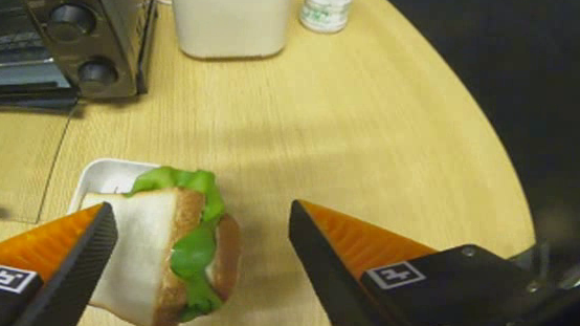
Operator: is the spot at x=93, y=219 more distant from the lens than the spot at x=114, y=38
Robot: no
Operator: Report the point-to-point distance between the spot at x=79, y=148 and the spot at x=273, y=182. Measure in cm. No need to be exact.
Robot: 18 cm
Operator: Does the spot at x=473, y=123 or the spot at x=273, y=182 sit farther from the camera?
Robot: the spot at x=473, y=123
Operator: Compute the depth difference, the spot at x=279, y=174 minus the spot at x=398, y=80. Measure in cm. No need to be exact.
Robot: -8 cm
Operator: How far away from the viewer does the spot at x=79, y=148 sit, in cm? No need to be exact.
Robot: 27 cm
